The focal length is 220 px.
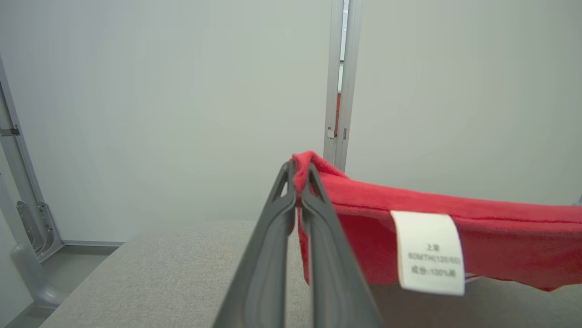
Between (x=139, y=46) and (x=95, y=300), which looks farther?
(x=139, y=46)

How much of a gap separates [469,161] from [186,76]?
921 millimetres

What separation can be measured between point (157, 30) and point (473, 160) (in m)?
1.030

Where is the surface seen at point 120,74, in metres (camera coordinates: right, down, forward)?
(-0.487, -0.230, 0.622)

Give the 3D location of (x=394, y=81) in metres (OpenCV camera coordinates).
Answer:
(0.298, -0.212, 0.639)

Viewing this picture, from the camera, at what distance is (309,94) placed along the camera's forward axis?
649 mm

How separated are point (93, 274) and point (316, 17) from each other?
71.7 cm

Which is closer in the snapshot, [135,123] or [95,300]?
[95,300]

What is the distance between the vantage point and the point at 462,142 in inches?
27.54

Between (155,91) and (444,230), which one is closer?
(444,230)

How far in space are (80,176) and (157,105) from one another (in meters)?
0.376

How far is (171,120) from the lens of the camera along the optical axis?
66.5cm

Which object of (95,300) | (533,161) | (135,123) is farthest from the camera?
(533,161)

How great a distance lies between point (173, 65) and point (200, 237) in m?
0.487

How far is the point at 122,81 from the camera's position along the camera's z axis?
627 millimetres

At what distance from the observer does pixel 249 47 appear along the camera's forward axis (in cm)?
60.9

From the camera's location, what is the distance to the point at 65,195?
73.0 centimetres

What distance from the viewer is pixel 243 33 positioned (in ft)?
1.964

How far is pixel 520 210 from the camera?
117 mm

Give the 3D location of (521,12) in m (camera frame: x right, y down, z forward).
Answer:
(0.648, -0.402, 0.585)

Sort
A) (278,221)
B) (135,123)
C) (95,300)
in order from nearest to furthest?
1. (278,221)
2. (95,300)
3. (135,123)

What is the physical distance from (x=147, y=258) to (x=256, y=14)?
60.4 cm

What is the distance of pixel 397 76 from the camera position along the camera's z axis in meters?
0.635
